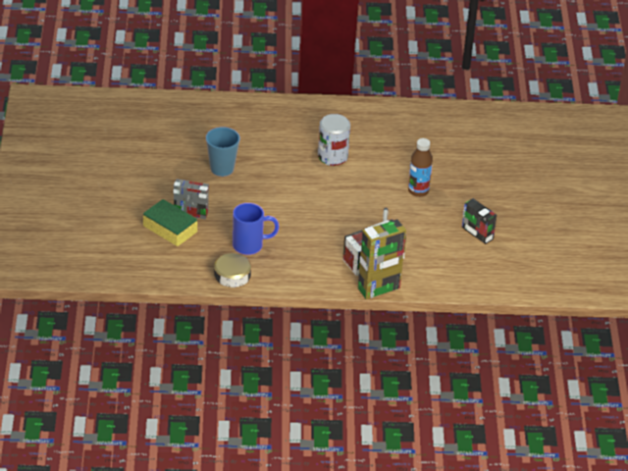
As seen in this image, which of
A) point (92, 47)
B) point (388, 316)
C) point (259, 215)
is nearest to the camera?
point (259, 215)

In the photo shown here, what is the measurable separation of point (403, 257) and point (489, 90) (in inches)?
70.70

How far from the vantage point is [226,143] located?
16.937 ft

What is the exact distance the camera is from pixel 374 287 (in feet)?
15.88

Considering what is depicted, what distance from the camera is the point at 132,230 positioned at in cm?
499.5

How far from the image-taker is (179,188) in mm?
4986

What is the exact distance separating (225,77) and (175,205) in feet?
5.49

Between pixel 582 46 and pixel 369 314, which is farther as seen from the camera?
pixel 582 46

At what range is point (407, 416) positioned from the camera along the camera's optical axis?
5.60 metres

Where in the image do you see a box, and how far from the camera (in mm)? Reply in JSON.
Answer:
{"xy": [382, 259], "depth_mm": 4793}

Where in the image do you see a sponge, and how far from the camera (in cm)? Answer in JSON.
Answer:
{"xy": [170, 222], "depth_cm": 496.1}

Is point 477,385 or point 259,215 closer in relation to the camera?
point 259,215

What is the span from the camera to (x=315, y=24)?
6338 mm

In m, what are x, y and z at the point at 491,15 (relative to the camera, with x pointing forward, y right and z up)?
(6.952, 0.579, 0.720)

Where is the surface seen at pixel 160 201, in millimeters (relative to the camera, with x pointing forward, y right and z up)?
(5013, -362, 80)

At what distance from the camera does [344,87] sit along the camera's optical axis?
21.326 ft

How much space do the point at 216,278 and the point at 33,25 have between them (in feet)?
7.14

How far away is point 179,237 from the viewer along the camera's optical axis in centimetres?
494.5

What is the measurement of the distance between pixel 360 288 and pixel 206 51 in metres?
2.05
